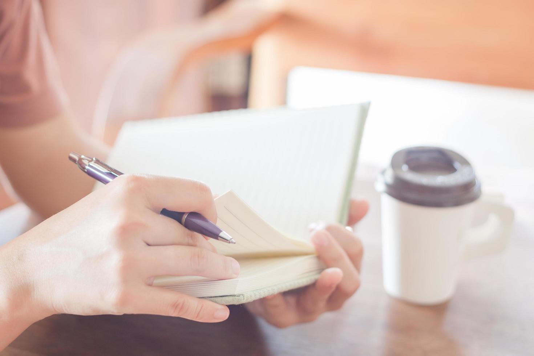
The pen near (180, 218) or the black plastic lid near (430, 178): which one is nearer the camera?
Answer:
Looks like the pen.
What's the camera depth reading for the white coffee cup near (433, 222) (inches)? Round it.
Answer:
Depth: 24 inches.
Work out how long the black plastic lid near (430, 178) is. (in inches) Round it.
Answer:
It comes to about 3 inches.
What's the end-to-end length of the pen near (180, 218) (inches)? Round it.
Answer:
Roughly 5 inches.
